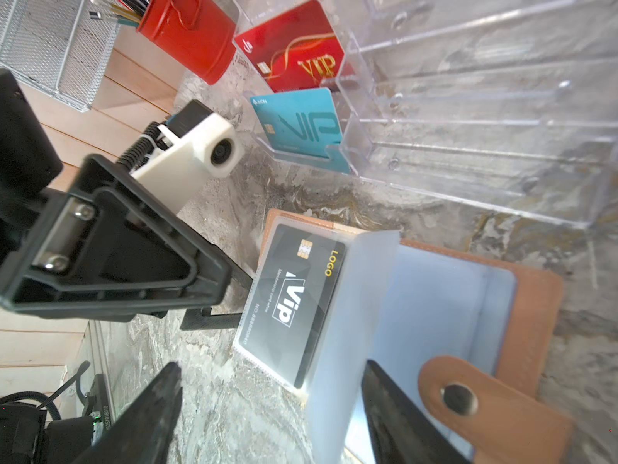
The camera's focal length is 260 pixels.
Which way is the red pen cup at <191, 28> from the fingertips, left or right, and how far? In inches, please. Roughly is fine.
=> left: 5
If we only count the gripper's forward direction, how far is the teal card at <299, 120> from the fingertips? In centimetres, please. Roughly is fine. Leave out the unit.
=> 13
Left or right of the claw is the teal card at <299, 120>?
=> right
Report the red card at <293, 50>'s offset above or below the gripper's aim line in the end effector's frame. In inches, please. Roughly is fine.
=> up: 4
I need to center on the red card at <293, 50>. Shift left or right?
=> right
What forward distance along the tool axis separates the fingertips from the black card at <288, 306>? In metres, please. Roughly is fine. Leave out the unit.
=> 0.05
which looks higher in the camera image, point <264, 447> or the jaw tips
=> The jaw tips.
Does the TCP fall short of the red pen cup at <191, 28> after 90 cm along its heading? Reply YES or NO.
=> NO.
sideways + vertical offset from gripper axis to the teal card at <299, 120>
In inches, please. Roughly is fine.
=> right: 1, up: 3
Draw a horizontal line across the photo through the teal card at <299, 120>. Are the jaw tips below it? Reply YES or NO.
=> YES.
